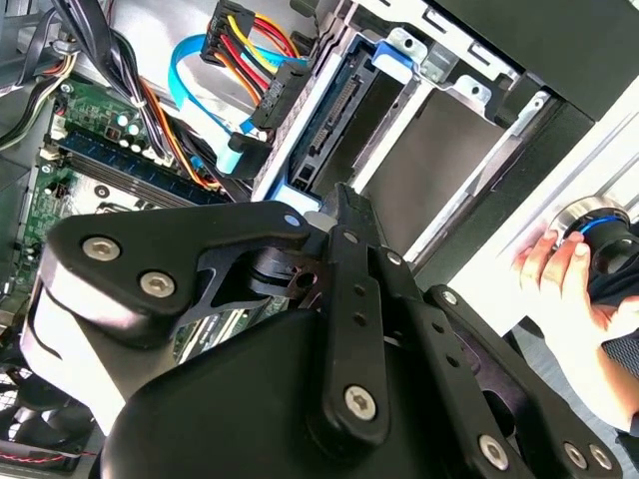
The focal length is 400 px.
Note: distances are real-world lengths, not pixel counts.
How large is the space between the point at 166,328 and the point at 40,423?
1.091 ft

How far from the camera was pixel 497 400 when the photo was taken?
10.0 centimetres

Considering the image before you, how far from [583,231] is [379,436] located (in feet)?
1.29

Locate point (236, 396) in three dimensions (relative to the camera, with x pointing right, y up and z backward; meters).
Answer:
(-0.013, -0.026, -0.064)

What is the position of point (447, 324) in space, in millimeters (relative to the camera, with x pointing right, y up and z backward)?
(32, -22, -97)

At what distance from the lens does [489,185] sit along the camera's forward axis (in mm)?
176

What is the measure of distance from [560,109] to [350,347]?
0.469 feet

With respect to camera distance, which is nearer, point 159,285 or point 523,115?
point 159,285

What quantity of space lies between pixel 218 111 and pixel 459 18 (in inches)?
8.81

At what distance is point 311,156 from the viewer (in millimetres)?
185

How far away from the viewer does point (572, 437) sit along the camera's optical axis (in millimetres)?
84

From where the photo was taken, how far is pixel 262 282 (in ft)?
0.38

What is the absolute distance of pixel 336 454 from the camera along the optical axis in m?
0.06

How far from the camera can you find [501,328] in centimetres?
48.0

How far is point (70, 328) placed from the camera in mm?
71

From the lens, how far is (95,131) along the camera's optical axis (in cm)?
30.6

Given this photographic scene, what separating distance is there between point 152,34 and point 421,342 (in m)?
0.30

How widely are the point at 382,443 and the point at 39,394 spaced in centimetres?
35.7

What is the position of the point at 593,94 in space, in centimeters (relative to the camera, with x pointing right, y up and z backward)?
(10.9, 5.7, -15.4)

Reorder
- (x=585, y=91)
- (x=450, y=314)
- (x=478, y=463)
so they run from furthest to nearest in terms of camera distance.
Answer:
(x=585, y=91)
(x=450, y=314)
(x=478, y=463)

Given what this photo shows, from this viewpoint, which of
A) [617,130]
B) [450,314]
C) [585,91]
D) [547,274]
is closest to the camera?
[450,314]

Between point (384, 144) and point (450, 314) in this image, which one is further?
point (384, 144)

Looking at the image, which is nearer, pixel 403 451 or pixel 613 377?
pixel 403 451
